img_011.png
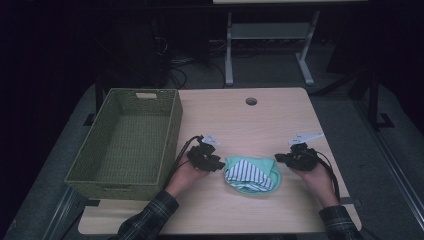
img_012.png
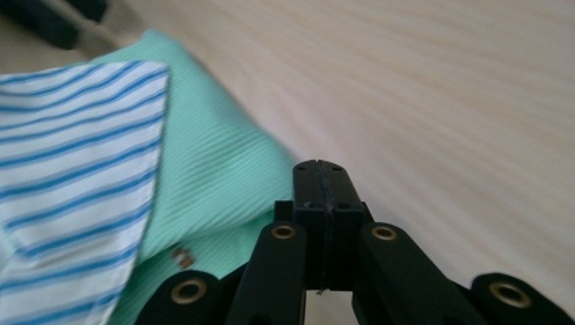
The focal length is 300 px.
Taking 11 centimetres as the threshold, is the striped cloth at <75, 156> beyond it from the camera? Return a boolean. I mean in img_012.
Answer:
true
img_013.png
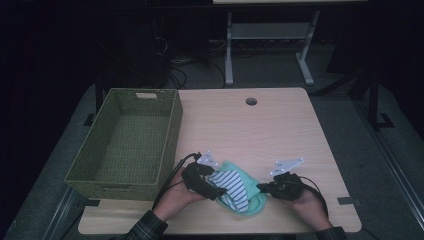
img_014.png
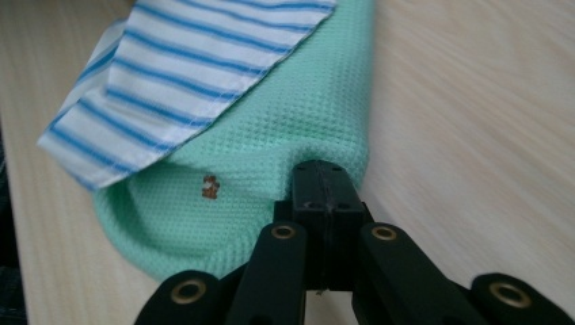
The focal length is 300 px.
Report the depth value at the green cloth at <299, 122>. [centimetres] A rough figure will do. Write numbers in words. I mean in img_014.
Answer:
nine centimetres
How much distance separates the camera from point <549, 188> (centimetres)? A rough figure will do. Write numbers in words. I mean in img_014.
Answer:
eleven centimetres
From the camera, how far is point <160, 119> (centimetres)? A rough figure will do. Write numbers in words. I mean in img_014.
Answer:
ten centimetres
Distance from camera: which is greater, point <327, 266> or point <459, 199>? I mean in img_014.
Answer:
point <459, 199>
